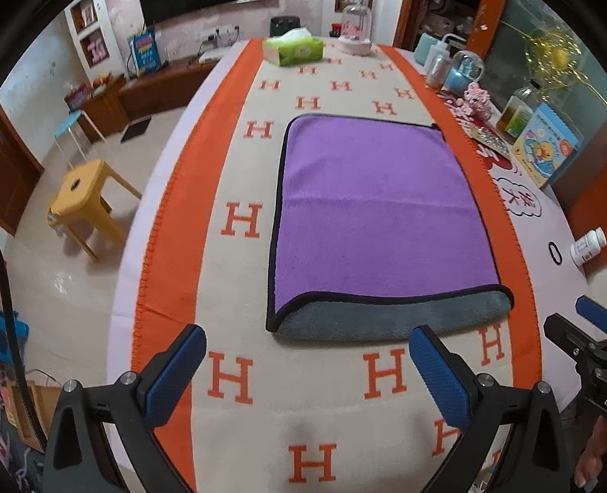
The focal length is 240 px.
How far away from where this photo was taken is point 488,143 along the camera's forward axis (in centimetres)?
38.4

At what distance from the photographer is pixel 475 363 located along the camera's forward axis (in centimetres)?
20.3

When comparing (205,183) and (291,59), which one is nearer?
(205,183)

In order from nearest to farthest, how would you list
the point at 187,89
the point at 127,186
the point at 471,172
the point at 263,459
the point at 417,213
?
the point at 263,459
the point at 417,213
the point at 471,172
the point at 127,186
the point at 187,89

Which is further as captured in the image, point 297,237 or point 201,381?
point 297,237

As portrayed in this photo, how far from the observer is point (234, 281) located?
244 mm

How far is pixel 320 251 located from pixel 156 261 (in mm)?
193

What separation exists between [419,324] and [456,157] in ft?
1.000

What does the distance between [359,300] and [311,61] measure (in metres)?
0.613

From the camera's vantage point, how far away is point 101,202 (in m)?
1.071

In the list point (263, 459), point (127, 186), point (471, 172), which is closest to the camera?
point (263, 459)

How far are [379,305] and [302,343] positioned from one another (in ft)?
0.271

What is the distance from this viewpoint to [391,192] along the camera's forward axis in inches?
11.67

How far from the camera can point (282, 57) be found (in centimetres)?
46.2

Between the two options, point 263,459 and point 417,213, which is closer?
point 263,459

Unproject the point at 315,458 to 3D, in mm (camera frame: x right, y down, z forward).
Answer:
(11, 199, 164)

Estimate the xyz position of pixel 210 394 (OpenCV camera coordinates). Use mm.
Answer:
(-90, 141, 190)

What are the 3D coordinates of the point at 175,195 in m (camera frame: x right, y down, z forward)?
(-0.174, -0.071, 0.294)

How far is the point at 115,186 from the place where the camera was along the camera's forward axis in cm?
127.4

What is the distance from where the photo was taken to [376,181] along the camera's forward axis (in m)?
0.303

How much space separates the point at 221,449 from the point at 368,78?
0.716 meters

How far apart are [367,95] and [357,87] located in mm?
37

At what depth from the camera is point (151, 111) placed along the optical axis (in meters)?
1.608
